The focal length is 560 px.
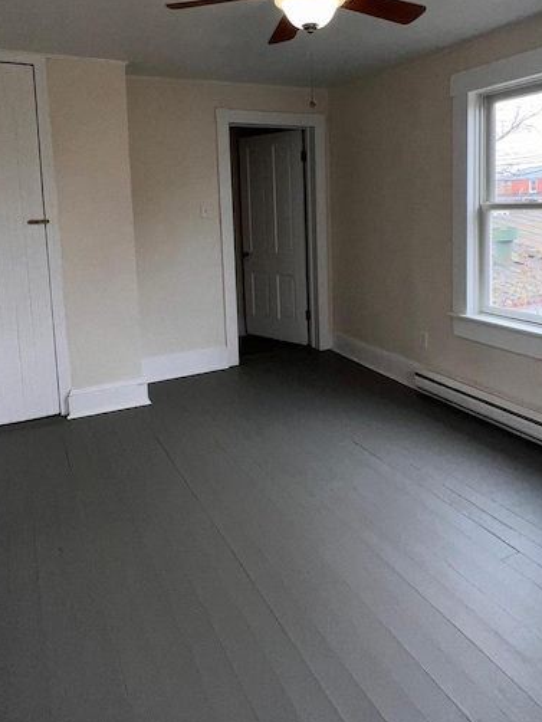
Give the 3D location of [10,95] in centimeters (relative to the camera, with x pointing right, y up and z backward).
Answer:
(-160, 163, -323)

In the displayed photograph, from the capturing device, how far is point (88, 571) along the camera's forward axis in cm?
236

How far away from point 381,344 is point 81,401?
231 centimetres

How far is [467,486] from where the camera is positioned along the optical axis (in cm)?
284

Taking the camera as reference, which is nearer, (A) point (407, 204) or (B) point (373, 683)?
(B) point (373, 683)

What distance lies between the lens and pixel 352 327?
493cm

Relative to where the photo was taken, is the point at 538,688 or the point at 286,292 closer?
the point at 538,688

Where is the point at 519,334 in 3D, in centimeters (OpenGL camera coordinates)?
(145, 17, -326)

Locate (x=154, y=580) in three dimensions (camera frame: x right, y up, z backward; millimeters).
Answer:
(-433, -792, -2293)

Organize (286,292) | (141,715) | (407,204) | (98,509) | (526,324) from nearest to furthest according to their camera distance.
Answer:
1. (141,715)
2. (98,509)
3. (526,324)
4. (407,204)
5. (286,292)

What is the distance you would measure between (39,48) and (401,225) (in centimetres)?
270

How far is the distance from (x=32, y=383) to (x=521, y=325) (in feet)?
10.1

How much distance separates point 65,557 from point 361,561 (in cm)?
118

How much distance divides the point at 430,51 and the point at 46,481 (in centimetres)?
344

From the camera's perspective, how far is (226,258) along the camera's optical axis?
4.54 m

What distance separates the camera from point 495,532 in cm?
248

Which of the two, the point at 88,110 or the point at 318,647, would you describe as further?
the point at 88,110

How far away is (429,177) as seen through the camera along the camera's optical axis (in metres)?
3.69

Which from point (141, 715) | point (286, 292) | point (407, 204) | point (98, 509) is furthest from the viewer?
point (286, 292)

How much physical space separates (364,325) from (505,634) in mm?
3041

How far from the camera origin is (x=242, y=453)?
3.29 meters

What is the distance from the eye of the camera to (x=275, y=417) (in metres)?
3.77

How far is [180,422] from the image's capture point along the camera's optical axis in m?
3.75
